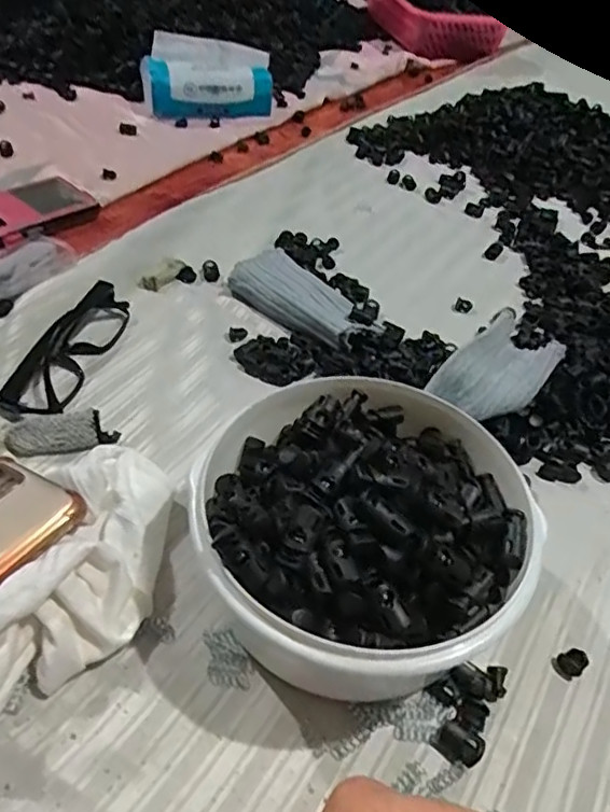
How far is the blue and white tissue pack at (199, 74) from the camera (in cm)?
80.4
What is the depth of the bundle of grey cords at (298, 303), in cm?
48.8
